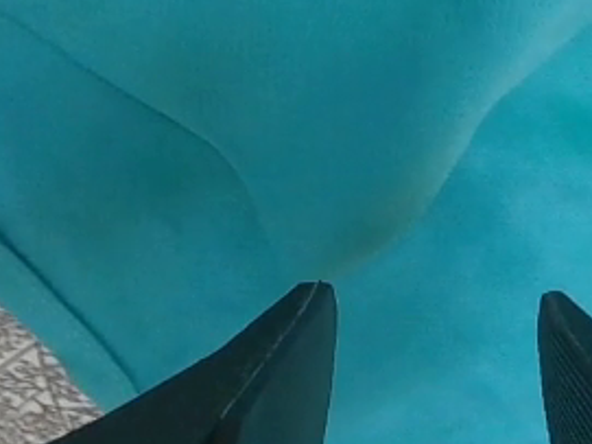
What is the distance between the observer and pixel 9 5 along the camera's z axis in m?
0.155

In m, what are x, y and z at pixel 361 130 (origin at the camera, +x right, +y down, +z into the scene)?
(0.013, -0.018, 0.172)

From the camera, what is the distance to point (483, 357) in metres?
0.216

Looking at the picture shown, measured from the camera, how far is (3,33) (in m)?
0.158

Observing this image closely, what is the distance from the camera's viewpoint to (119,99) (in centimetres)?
16.7

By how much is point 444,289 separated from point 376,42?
67 millimetres

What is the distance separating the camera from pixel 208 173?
0.583 ft

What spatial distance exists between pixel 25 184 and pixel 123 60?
0.033 m

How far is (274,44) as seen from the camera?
162 mm

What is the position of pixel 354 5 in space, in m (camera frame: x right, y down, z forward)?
(0.011, -0.040, 0.158)

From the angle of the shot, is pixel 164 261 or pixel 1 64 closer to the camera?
pixel 1 64

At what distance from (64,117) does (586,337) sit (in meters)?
0.106

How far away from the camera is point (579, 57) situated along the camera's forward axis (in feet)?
0.554

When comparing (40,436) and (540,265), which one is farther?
(40,436)

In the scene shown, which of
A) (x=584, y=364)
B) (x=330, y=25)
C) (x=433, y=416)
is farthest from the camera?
(x=433, y=416)

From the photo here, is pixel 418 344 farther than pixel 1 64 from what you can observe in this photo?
Yes

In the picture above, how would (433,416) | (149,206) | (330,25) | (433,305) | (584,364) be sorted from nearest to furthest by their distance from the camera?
1. (584,364)
2. (330,25)
3. (149,206)
4. (433,305)
5. (433,416)

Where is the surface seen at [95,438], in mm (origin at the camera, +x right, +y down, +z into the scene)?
(-19, 20, 86)

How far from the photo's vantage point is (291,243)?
0.188 metres

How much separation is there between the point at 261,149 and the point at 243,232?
0.021m

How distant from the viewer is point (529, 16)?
15.4 centimetres

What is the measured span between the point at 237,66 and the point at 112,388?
8.3cm

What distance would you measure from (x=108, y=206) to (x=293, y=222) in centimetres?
3.7
